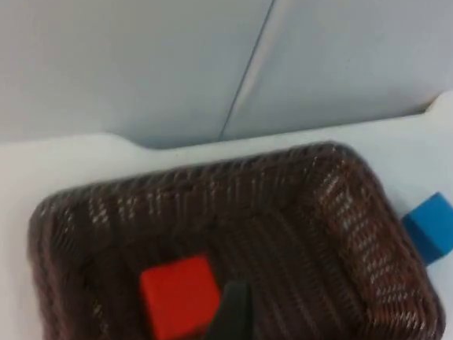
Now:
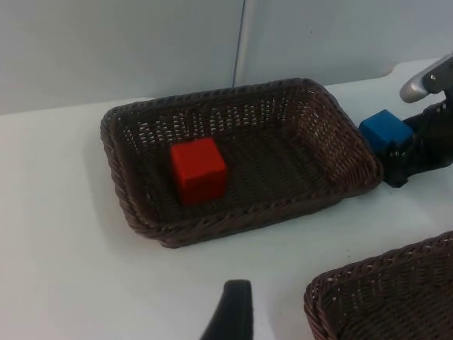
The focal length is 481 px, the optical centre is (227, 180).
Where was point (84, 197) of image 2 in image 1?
[2, 324]
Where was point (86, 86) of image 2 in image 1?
[11, 122]
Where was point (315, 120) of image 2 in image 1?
[347, 205]
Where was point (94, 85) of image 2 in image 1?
[25, 121]
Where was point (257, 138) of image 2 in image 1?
[262, 222]
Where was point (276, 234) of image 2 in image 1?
out of view
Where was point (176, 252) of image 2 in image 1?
out of view
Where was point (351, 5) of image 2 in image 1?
[412, 28]
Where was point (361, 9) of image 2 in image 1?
[423, 34]
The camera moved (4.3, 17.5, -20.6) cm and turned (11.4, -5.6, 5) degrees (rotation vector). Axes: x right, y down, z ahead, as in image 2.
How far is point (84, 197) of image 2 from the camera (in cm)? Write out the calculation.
In image 1: (2, 324)
Lens distortion: small
Corrected for the turn = (2, 324) rotated by (-11.4, 5.6, -5) degrees = (58, 447)
Shift in y = 447 − 197 = 250 px
Pixels from centre = 447 − 180 = 267 px
Depth = (focal length × move down − pixels from centre × move ahead) / shift = (481 × 17.5 − 267 × (-20.6)) / 250 = (8417.5 − (-5500.2)) / 250 = 13917.7 / 250 = 55.7 cm
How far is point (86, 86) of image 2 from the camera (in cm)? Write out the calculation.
In image 1: (11, 122)
Lens distortion: small
Corrected for the turn = (11, 122) rotated by (-11.4, 5.6, -5) degrees = (65, 235)
Shift in y = 235 − 86 = 149 px
Pixels from centre = 235 − 180 = 55 px
Depth = (focal length × move down − pixels from centre × move ahead) / shift = (481 × 17.5 − 55 × (-20.6)) / 149 = (8417.5 − (-1133)) / 149 = 9550.5 / 149 = 64.1 cm
